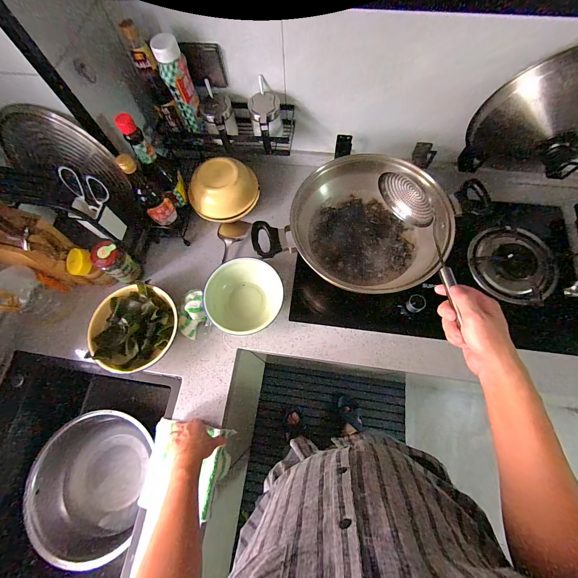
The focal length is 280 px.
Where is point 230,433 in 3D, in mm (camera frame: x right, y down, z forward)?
(-136, 338, 658)

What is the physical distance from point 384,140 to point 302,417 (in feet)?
3.821

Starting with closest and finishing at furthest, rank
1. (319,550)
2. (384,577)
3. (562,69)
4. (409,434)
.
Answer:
(384,577)
(319,550)
(562,69)
(409,434)

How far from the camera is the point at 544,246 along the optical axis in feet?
2.326

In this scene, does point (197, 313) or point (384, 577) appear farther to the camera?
point (197, 313)

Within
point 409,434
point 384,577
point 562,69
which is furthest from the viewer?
point 409,434

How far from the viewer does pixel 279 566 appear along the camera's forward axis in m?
0.247

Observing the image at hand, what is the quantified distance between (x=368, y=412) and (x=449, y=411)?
0.354 meters

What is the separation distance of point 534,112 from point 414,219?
0.342 meters

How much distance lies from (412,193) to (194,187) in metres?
0.527

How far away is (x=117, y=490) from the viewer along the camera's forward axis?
2.627 ft

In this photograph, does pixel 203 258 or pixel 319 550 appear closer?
pixel 319 550

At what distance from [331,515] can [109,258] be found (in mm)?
669

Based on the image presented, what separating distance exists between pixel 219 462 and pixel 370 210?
698mm

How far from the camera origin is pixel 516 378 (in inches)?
12.96

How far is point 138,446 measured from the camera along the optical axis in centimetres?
84.1

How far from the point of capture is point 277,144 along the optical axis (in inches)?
28.69

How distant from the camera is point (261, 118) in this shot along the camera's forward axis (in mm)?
647

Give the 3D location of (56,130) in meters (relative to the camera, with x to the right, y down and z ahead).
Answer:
(-0.492, -0.335, 0.596)

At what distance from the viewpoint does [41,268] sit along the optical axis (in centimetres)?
65.9

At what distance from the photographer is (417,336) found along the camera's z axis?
68.6cm

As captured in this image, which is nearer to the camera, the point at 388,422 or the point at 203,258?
the point at 203,258

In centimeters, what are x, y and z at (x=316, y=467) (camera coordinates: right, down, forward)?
(3.8, 24.5, 38.5)
